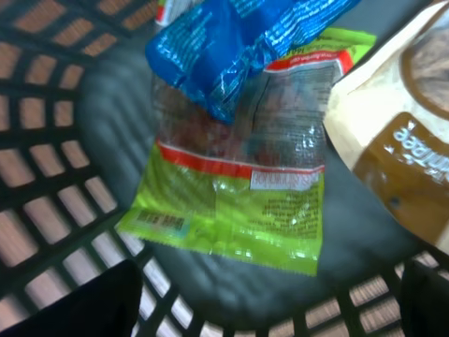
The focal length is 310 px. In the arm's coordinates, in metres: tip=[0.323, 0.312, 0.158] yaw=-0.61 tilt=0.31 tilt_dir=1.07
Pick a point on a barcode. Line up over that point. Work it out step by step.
Barcode: pixel (164, 220)
Going straight down, the gripper lands at: (269, 201)
Gap right in the picture: about -0.076 m
Gap up in the picture: about -0.022 m
Picture right, in the arm's axes = (cos(yaw), sin(yaw)) = (cos(-0.61), sin(-0.61)) = (0.820, -0.573)
Picture up, in the arm's axes = (-sin(yaw), cos(yaw)) = (0.573, 0.820)
Move = gap right * picture right + gap up * picture up = -0.076 * (0.820, -0.573) + (-0.022) * (0.573, 0.820) = (-0.075, 0.026) m
Target = tip + move = (0.323, 0.312) + (-0.075, 0.026) = (0.248, 0.338) m
Distance to move = sqrt((-0.075)^2 + 0.026^2) = 0.079 m
Lined up already (within 0.02 m)? 0.079 >= 0.02, so no
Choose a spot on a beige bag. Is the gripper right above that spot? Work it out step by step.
Beige bag: pixel (440, 122)
Going straight down, the gripper lands at: (269, 201)
Gap right in the picture: about 0.102 m
Gap up in the picture: about 0.050 m
Picture right, in the arm's axes = (cos(yaw), sin(yaw)) = (cos(-0.61), sin(-0.61)) = (0.820, -0.573)
Picture up, in the arm's axes = (-sin(yaw), cos(yaw)) = (0.573, 0.820)
Move = gap right * picture right + gap up * picture up = 0.102 * (0.820, -0.573) + 0.050 * (0.573, 0.820) = (0.112, -0.017) m
Target = tip + move = (0.323, 0.312) + (0.112, -0.017) = (0.435, 0.295) m
Distance to move = sqrt(0.112^2 + (-0.017)^2) = 0.113 m
Lined up (within 0.02 m)? 0.113 >= 0.02, so no
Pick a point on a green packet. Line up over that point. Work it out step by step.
Green packet: pixel (228, 201)
Going straight down, the gripper lands at: (269, 201)
Gap right in the picture: about -0.026 m
Gap up in the picture: about -0.001 m
Picture right, in the arm's axes = (cos(yaw), sin(yaw)) = (cos(-0.61), sin(-0.61)) = (0.820, -0.573)
Picture up, in the arm's axes = (-sin(yaw), cos(yaw)) = (0.573, 0.820)
Move = gap right * picture right + gap up * picture up = -0.026 * (0.820, -0.573) + (-0.001) * (0.573, 0.820) = (-0.022, 0.014) m
Target = tip + move = (0.323, 0.312) + (-0.022, 0.014) = (0.301, 0.326) m
Distance to move = sqrt((-0.022)^2 + 0.014^2) = 0.026 m
Lined up already (within 0.02 m)? 0.026 >= 0.02, so no
